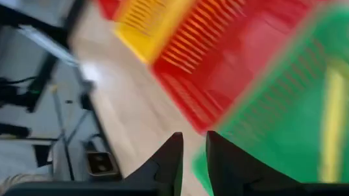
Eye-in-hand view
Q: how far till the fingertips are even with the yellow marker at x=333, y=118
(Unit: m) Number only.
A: 0.046
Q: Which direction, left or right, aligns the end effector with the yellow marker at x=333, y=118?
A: right
